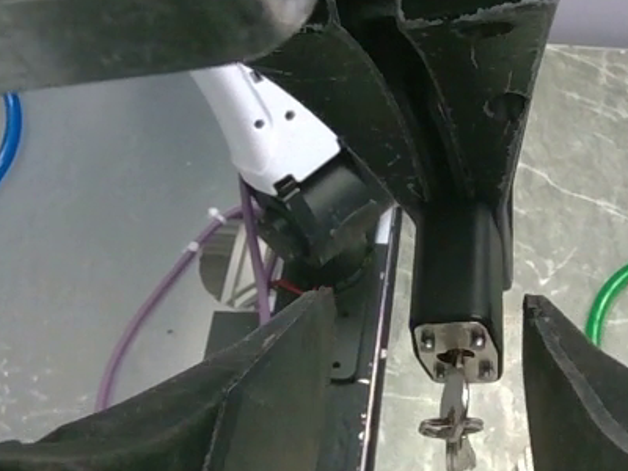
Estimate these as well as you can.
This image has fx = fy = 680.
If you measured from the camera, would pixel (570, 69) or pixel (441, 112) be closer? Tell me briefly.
Pixel (441, 112) sits closer.
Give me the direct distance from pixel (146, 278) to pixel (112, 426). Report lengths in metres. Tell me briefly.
Estimated: 0.501 m.
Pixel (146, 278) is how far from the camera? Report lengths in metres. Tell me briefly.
Close to 0.575 m.
